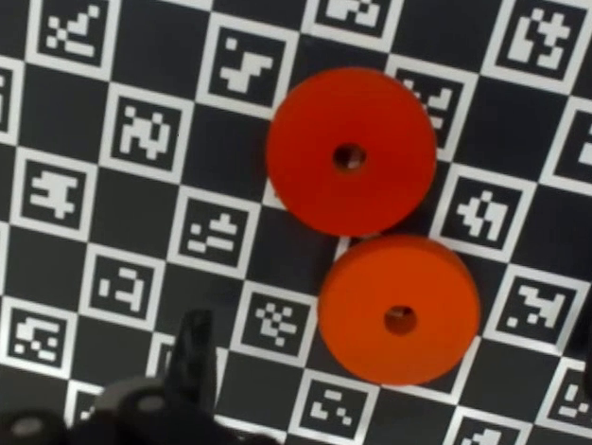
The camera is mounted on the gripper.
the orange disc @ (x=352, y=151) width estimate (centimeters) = 3.6
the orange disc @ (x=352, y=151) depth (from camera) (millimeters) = 156
